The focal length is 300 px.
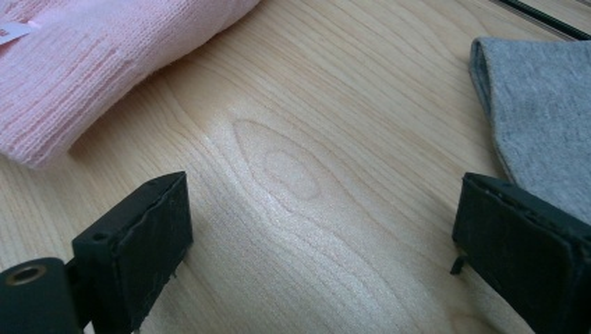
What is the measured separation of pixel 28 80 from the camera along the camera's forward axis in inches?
4.16

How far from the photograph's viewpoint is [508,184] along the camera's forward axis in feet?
0.242

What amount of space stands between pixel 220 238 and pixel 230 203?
0.012 metres

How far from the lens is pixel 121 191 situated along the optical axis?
0.107 metres

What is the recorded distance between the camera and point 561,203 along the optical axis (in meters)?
0.098

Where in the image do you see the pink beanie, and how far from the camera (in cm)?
(105, 63), 10.6 cm

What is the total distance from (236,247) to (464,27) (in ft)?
0.480

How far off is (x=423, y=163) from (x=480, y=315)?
2.00 inches

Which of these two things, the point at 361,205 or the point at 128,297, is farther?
the point at 361,205

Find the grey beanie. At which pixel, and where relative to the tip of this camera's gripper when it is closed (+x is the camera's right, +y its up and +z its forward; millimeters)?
(537, 105), offset (82, 30, 0)

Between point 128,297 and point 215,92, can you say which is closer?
point 128,297

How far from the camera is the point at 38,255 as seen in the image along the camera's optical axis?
97mm

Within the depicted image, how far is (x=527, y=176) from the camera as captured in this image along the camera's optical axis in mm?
103

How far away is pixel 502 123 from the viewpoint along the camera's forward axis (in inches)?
4.29

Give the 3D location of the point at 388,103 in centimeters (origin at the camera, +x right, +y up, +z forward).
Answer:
(3.8, 2.6, 12.4)

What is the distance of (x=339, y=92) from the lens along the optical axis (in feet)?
0.418

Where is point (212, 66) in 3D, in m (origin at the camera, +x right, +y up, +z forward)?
(-0.037, 0.045, 0.135)

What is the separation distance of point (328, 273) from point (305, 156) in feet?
0.138

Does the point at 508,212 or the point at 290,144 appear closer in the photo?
the point at 508,212
